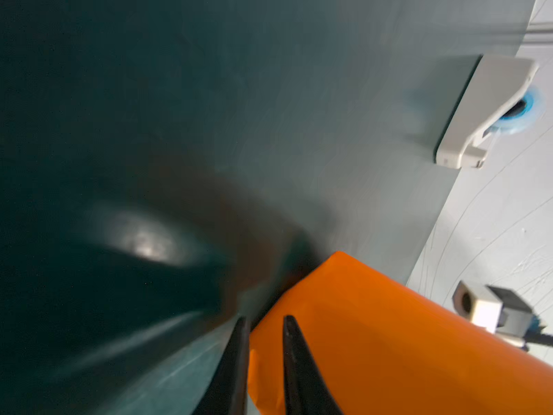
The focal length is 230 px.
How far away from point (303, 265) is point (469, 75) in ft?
0.957

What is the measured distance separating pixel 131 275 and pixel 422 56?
184 millimetres

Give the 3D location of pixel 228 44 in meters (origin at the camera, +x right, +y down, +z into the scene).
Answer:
(-0.012, -0.037, 0.055)

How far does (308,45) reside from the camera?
0.239 feet

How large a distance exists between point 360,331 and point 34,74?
12.1cm

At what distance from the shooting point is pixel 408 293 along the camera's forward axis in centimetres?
11.5

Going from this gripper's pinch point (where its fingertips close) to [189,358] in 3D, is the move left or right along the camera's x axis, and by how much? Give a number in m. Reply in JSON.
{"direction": "left", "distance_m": 0.030}

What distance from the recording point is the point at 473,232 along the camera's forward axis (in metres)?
0.602

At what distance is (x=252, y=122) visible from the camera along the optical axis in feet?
0.226

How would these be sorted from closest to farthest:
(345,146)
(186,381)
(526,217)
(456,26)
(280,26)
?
(280,26) < (186,381) < (345,146) < (456,26) < (526,217)

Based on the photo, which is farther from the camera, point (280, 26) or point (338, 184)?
point (338, 184)

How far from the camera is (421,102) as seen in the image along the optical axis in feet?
0.585

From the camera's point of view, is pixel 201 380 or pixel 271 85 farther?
pixel 201 380

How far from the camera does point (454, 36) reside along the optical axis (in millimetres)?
178

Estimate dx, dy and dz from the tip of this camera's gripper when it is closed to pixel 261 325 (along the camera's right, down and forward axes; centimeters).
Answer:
(-0.4, 0.6, 1.9)

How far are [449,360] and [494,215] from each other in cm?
67.3

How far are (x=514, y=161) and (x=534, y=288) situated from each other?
270mm

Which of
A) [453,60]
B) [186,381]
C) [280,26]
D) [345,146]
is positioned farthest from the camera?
[453,60]

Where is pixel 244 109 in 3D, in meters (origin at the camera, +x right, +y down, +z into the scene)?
(-0.009, -0.026, 0.065)

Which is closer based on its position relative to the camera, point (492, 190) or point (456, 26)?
point (456, 26)

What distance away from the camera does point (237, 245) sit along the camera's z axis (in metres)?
0.086

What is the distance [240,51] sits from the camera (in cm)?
5.7

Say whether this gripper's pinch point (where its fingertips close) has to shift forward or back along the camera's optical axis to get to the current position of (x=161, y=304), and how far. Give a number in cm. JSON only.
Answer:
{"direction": "back", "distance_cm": 2.6}

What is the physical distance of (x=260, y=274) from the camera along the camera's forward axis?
105mm

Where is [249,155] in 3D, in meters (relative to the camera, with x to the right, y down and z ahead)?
(-0.009, -0.016, 0.073)

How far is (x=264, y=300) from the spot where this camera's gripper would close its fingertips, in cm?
2.1
